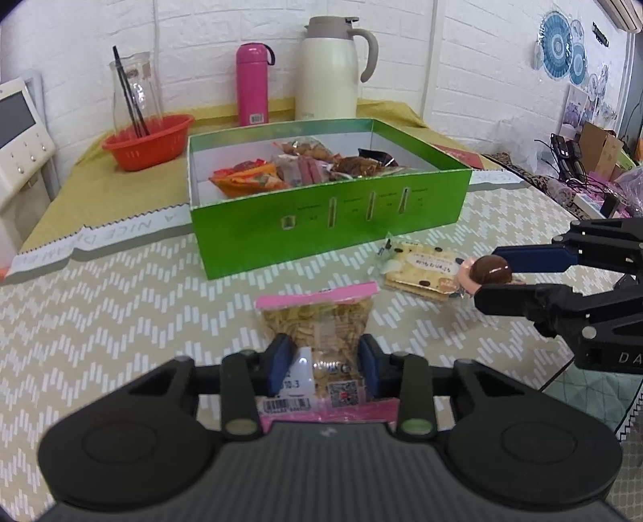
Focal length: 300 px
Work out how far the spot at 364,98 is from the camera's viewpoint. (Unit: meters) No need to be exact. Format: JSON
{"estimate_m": 0.67}
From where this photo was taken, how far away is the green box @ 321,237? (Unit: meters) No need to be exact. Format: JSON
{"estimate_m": 0.26}
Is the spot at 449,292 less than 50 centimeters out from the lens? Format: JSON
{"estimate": true}
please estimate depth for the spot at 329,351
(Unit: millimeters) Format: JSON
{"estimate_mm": 151}
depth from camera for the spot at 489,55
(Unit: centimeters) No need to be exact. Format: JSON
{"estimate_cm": 67}
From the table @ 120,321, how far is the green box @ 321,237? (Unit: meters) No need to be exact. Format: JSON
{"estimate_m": 0.19}
